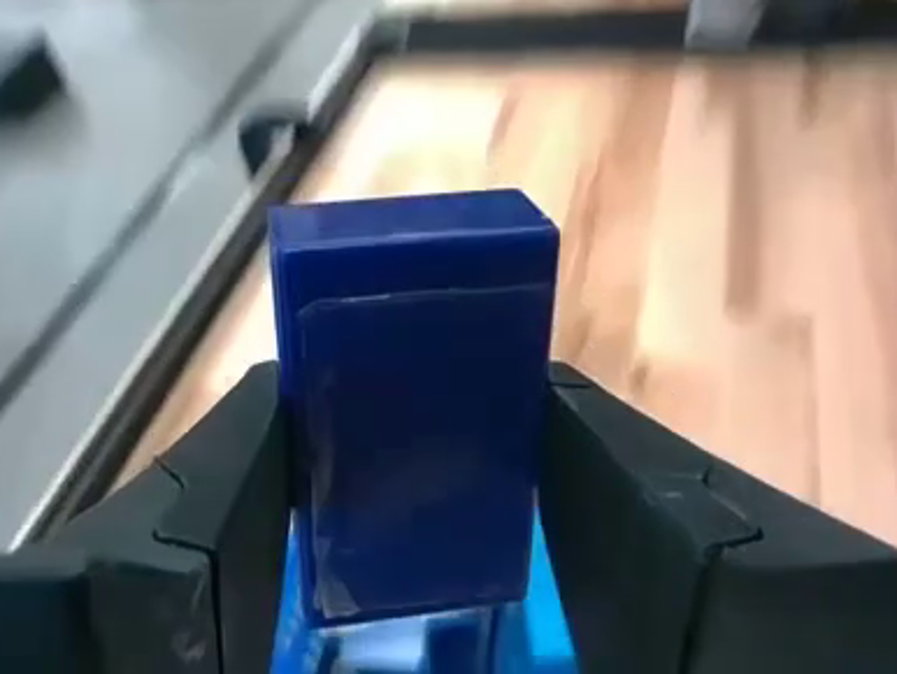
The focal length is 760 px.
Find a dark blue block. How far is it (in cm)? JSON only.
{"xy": [412, 275], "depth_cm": 8.8}
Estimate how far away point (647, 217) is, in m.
0.499
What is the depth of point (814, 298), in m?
0.422
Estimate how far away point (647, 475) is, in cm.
7.1
